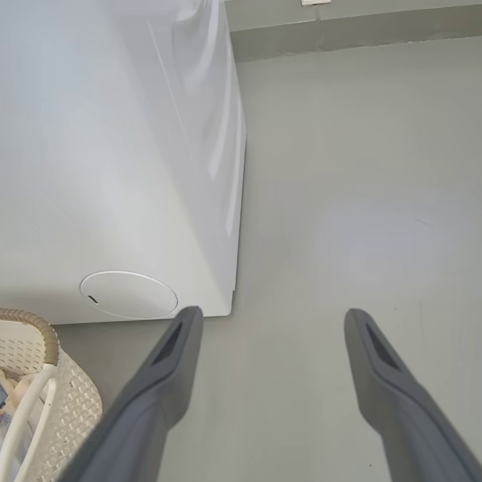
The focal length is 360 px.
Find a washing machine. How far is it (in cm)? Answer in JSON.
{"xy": [36, 178], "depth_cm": 26.9}
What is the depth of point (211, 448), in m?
0.375
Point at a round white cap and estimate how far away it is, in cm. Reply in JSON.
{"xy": [128, 295], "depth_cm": 41.3}
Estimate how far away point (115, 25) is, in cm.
18.8
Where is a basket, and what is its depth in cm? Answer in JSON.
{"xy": [72, 406], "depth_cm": 33.3}
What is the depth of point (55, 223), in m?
0.311
